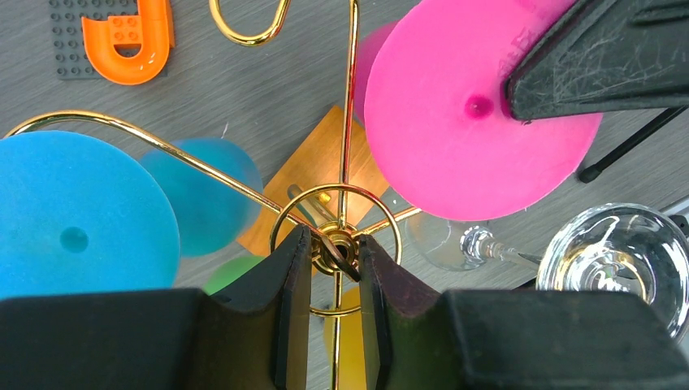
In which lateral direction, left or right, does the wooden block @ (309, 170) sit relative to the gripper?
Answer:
left
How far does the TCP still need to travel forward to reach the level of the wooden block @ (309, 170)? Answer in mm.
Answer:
230mm
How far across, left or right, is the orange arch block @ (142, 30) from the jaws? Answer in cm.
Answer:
left 23.5cm
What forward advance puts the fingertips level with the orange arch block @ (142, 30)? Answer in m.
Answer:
0.333m
